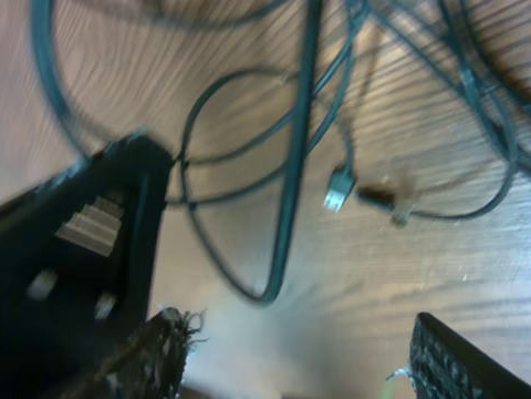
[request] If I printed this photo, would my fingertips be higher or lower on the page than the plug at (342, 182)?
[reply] lower
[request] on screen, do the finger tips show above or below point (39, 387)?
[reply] above
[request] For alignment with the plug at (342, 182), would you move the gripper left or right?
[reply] right
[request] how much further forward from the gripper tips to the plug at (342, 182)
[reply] around 0.149m
